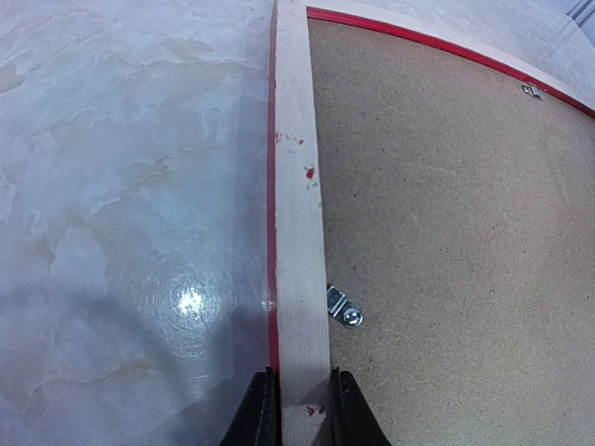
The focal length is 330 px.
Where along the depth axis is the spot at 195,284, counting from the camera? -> 109 mm
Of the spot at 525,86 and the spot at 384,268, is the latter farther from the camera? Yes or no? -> no
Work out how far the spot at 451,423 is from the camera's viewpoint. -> 105 mm
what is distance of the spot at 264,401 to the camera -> 78 mm
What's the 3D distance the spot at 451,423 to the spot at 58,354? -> 152 mm
